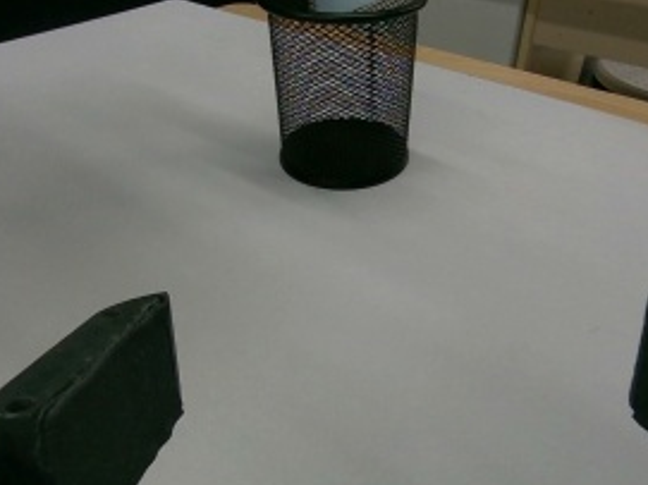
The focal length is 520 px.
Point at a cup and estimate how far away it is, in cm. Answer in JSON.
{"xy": [343, 96], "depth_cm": 27.2}
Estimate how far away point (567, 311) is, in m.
0.234
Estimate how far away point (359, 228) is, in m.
0.281
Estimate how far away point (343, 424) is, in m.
0.191
